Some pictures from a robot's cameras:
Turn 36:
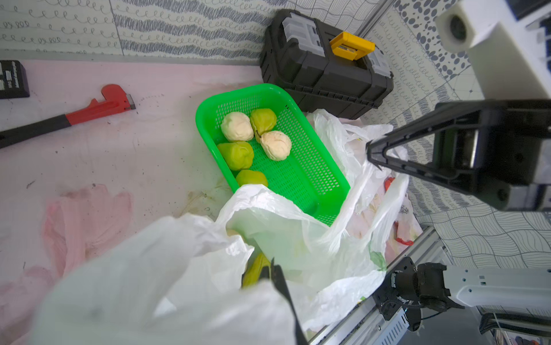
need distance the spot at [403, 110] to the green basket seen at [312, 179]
48 cm

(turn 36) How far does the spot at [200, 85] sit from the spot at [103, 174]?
30 cm

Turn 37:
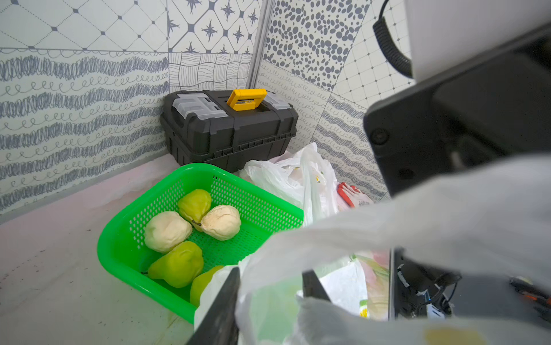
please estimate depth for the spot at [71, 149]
41 cm

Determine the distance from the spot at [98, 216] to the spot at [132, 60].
32 cm

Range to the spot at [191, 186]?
46 cm

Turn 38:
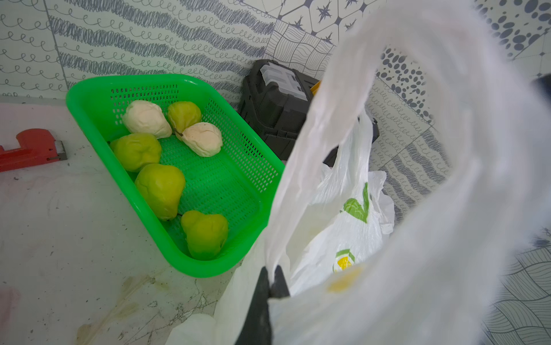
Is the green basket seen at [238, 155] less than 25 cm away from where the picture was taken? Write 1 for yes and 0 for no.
0

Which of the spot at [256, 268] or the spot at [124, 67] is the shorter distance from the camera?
the spot at [256, 268]

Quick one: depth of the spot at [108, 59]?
38 cm

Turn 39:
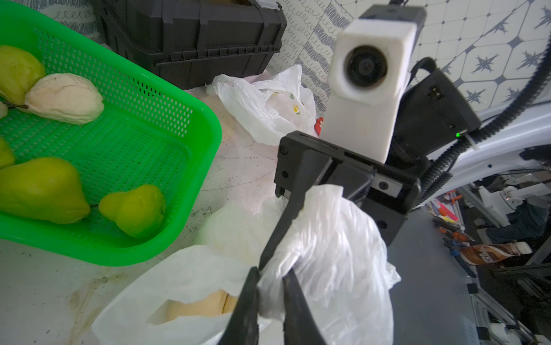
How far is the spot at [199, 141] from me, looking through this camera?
38 cm

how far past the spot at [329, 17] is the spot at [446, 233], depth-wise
15 cm

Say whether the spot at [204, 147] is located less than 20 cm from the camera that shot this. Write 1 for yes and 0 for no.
0

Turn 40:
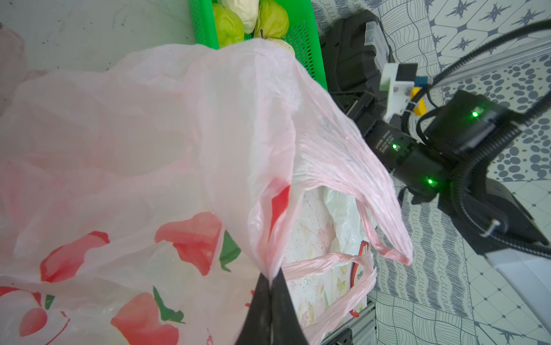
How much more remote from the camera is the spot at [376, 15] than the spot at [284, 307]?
41 cm

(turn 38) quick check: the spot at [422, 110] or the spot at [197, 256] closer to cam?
the spot at [197, 256]

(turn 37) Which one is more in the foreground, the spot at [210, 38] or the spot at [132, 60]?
the spot at [132, 60]

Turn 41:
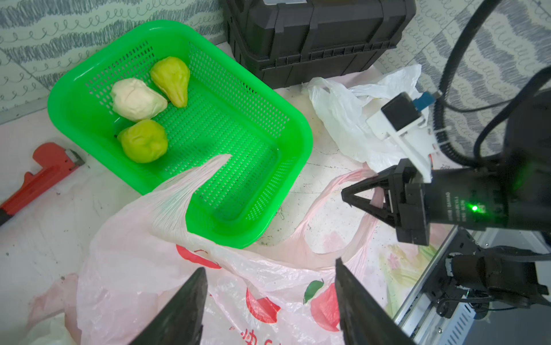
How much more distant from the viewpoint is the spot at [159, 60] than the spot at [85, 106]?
8 cm

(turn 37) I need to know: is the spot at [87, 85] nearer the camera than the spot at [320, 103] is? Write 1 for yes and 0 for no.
1

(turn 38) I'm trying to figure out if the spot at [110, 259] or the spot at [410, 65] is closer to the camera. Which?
the spot at [110, 259]

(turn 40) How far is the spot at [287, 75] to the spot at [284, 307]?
11 cm

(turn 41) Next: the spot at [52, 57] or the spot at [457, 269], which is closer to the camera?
the spot at [52, 57]

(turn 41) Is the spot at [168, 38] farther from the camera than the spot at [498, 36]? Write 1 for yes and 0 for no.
0

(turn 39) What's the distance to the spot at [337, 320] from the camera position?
8 cm

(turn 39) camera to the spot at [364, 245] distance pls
9 cm

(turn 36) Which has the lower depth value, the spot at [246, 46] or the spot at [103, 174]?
the spot at [103, 174]

